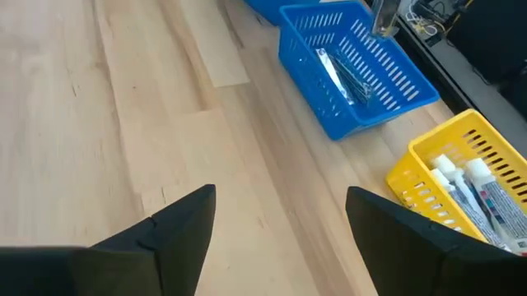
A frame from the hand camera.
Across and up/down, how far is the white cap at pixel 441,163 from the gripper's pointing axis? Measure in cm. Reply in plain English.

The sideways and vertical offset from the gripper's axis to the white cap at pixel 441,163 is 17.4 centimeters right and 5.3 centimeters down.

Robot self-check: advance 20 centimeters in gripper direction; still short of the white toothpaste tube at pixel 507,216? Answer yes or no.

no

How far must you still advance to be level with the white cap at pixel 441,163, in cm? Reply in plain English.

The along-axis distance from the fingertips to the white cap at pixel 441,163 works out to 15.4 centimeters.

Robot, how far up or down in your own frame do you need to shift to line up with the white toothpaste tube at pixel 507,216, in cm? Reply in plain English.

In tool coordinates, the vertical delta from the gripper's pointing axis to the white toothpaste tube at pixel 507,216 is 8.7 centimeters down.

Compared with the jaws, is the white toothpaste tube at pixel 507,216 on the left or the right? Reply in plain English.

The side of the gripper that the white toothpaste tube at pixel 507,216 is on is the right.

